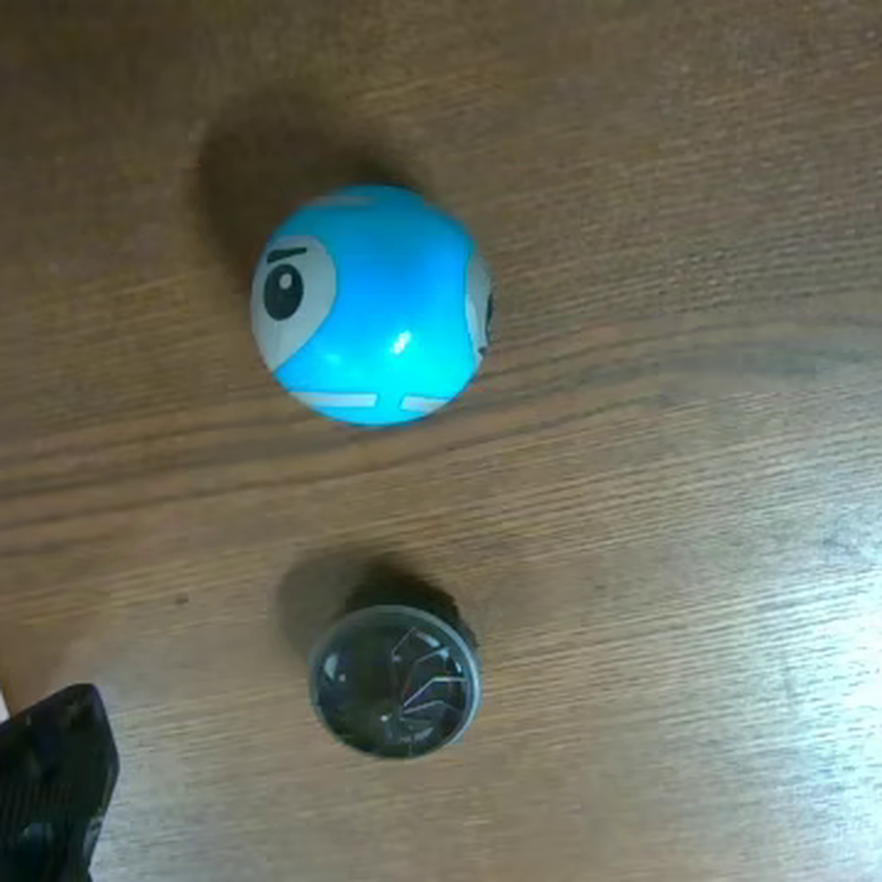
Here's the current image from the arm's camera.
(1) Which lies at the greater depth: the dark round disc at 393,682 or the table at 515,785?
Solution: The table.
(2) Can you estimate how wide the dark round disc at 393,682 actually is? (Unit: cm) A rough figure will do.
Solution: 5 centimetres.
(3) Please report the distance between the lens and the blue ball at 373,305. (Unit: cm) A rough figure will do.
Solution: 18 centimetres.
